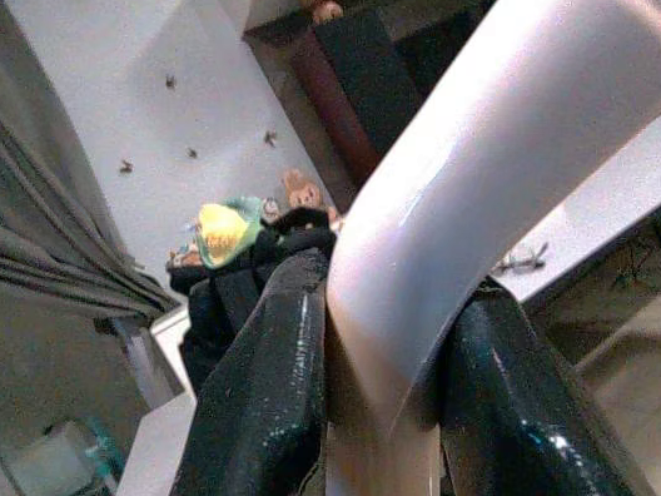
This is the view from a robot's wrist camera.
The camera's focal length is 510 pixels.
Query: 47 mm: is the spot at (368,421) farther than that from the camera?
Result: Yes.
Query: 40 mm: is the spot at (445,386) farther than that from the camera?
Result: Yes.
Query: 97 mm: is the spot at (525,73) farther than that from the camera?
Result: No.
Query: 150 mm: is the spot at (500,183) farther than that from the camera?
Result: No.
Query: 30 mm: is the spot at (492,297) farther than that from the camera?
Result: Yes.
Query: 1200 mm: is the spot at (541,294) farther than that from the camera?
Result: No.
